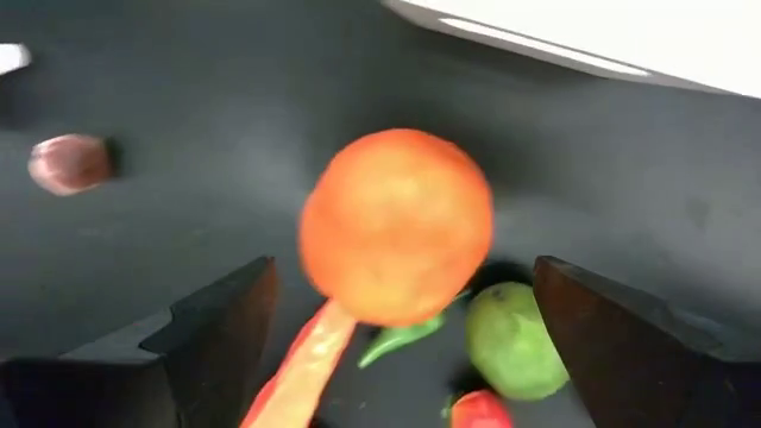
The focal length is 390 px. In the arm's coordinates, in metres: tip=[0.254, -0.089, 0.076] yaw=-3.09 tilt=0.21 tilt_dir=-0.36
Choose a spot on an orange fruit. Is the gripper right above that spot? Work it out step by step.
Orange fruit: pixel (397, 220)
Where the gripper would land: (422, 254)
Offset right in the picture ≈ -0.008 m
Offset up in the picture ≈ 0.011 m
Picture right, in the arm's axes = (cos(yaw), sin(yaw)) = (cos(-3.09), sin(-3.09)) = (-0.999, -0.052)
Picture up, in the arm's axes = (-sin(yaw), cos(yaw)) = (0.052, -0.999)
Move = offset right * picture right + offset up * picture up = -0.008 * (-0.999, -0.052) + 0.011 * (0.052, -0.999) = (0.009, -0.011) m
Goal = tip + move = (0.254, -0.089) + (0.009, -0.011) = (0.263, -0.100) m
Length of the move = sqrt(0.009^2 + (-0.011)^2) = 0.014 m
Lined up (within 0.02 m)? 0.014 < 0.02, so yes
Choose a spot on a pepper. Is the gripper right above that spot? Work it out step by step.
Pepper: pixel (283, 406)
Where the gripper would land: (422, 254)
Offset right in the picture ≈ -0.073 m
Offset up in the picture ≈ -0.105 m
Picture right, in the arm's axes = (cos(yaw), sin(yaw)) = (cos(-3.09), sin(-3.09)) = (-0.999, -0.052)
Picture up, in the arm's axes = (-sin(yaw), cos(yaw)) = (0.052, -0.999)
Move = offset right * picture right + offset up * picture up = -0.073 * (-0.999, -0.052) + (-0.105) * (0.052, -0.999) = (0.067, 0.109) m
Goal = tip + move = (0.254, -0.089) + (0.067, 0.109) = (0.321, 0.020) m
Length of the move = sqrt(0.067^2 + 0.109^2) = 0.128 m
Lined up (within 0.02 m)? 0.128 >= 0.02, so no
